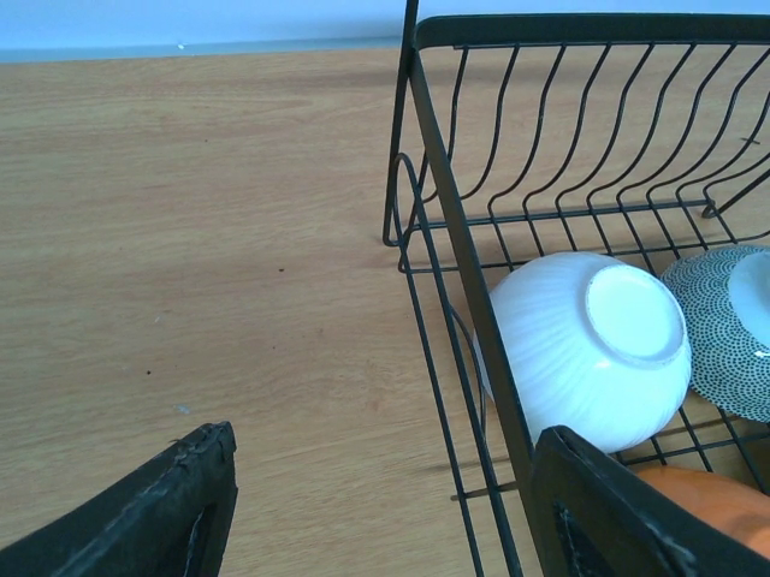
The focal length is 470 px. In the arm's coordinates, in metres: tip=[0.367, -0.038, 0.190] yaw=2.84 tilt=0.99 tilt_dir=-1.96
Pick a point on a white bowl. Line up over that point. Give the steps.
White bowl: pixel (590, 349)
Going straight down, the gripper lands at: (338, 518)
Gap right in the image ≈ 0.111 m
Gap up in the image ≈ 0.069 m
Image right, in the arm's axes = (cos(yaw), sin(yaw)) = (cos(2.84), sin(2.84)) = (-0.955, 0.297)
Image up, in the arm's axes = (-sin(yaw), cos(yaw)) = (-0.297, -0.955)
Move = gap right * image right + gap up * image up = 0.111 * (-0.955, 0.297) + 0.069 * (-0.297, -0.955) = (-0.126, -0.033) m
Target = tip + move = (0.367, -0.038) + (-0.126, -0.033) = (0.241, -0.071) m
Distance to move = sqrt((-0.126)^2 + (-0.033)^2) = 0.130 m
Already lined up (within 0.02 m)? 0.130 >= 0.02, so no
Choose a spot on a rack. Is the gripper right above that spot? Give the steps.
Rack: pixel (466, 226)
Going straight down, the gripper lands at: (338, 518)
Gap right in the image ≈ 0.031 m
Gap up in the image ≈ 0.080 m
Image right, in the arm's axes = (cos(yaw), sin(yaw)) = (cos(2.84), sin(2.84)) = (-0.955, 0.297)
Image up, in the arm's axes = (-sin(yaw), cos(yaw)) = (-0.297, -0.955)
Move = gap right * image right + gap up * image up = 0.031 * (-0.955, 0.297) + 0.080 * (-0.297, -0.955) = (-0.053, -0.067) m
Target = tip + move = (0.367, -0.038) + (-0.053, -0.067) = (0.314, -0.105) m
Distance to move = sqrt((-0.053)^2 + (-0.067)^2) = 0.085 m
Lined up (within 0.02 m)? 0.085 >= 0.02, so no
